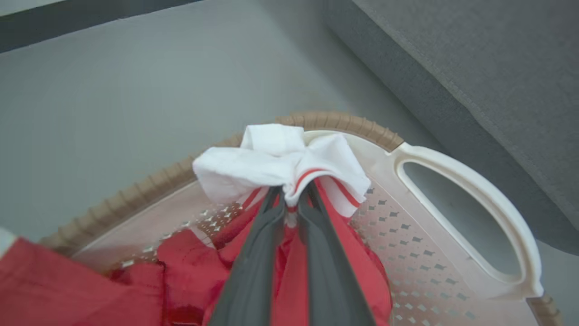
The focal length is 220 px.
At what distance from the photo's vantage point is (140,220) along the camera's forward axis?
4.85 inches

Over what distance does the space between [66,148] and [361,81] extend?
0.41 m

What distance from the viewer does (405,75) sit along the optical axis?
0.27m

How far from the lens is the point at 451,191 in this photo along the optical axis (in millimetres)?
327

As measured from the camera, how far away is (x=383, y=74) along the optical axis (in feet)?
0.97

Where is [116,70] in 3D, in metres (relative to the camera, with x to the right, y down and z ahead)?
(-0.231, -0.132, 0.276)

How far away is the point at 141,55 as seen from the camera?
0.962 ft

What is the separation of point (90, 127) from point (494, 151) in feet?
1.48

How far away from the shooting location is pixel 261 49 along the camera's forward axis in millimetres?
348

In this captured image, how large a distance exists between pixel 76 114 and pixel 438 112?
16.96 inches

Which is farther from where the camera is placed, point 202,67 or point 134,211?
point 202,67

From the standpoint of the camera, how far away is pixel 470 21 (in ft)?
0.61

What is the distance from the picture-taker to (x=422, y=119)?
0.938 ft

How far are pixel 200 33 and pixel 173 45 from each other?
0.05 metres

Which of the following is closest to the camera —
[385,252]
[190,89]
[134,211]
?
[134,211]

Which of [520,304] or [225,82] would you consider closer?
[520,304]

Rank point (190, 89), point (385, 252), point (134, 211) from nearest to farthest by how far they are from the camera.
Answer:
point (134, 211)
point (385, 252)
point (190, 89)

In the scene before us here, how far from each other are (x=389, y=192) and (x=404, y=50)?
185 mm

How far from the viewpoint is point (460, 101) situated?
0.743ft

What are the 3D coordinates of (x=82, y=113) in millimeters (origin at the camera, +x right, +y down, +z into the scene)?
(-249, -69, 247)

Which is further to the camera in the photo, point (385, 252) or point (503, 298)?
point (385, 252)

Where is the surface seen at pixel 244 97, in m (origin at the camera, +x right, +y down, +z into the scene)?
(-0.066, -0.106, 0.310)

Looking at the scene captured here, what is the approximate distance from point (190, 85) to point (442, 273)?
34.6 centimetres
